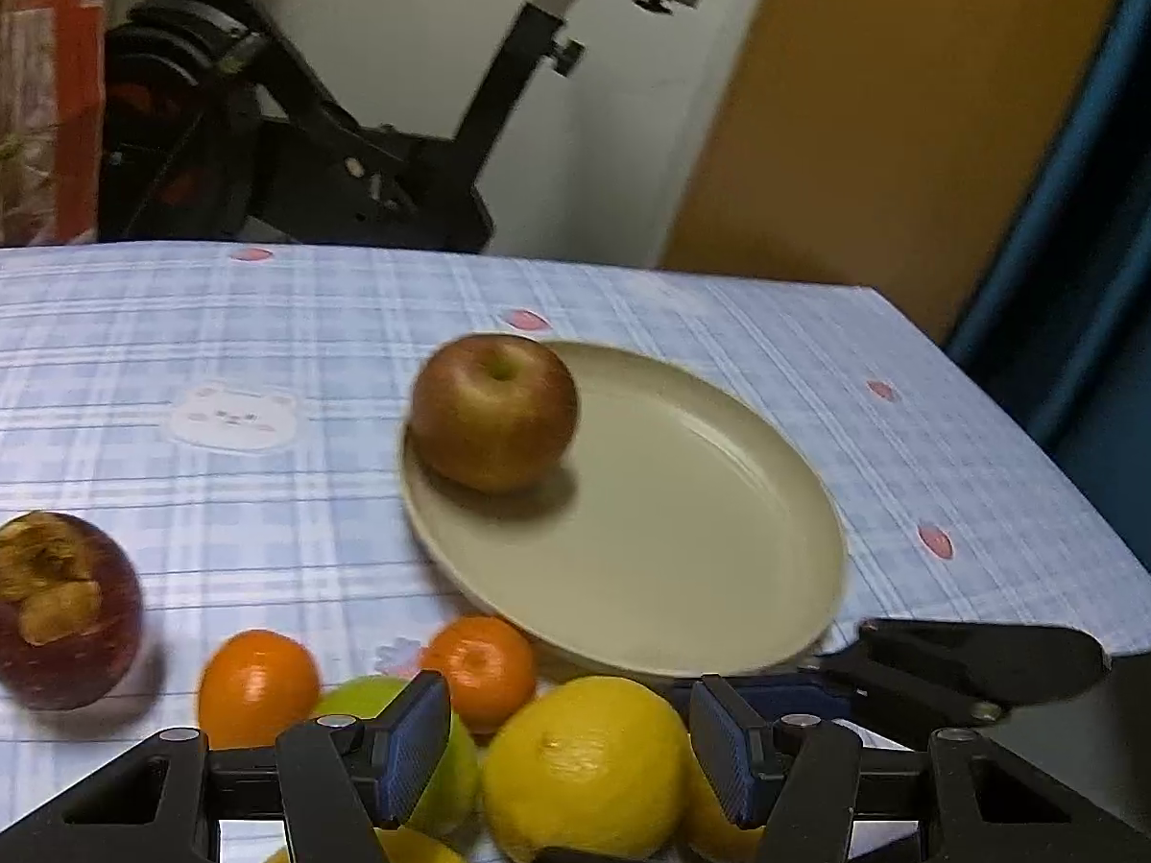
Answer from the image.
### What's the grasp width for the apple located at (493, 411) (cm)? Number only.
6.3

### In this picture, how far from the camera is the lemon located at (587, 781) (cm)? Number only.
16.4

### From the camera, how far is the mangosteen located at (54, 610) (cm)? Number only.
14.7

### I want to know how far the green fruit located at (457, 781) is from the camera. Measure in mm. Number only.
169

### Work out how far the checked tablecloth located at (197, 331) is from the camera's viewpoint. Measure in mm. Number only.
320

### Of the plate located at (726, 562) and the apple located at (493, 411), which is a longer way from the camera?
plate

